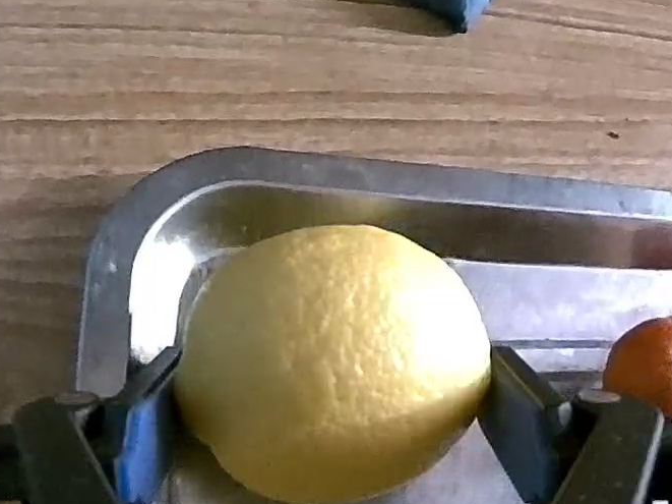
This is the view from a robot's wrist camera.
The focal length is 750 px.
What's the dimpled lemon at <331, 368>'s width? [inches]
Roughly 2.1in

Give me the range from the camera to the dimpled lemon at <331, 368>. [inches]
Roughly 4.6in

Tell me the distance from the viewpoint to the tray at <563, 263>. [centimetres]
Roughly 20.8cm

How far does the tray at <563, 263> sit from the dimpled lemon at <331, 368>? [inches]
Roughly 4.4in

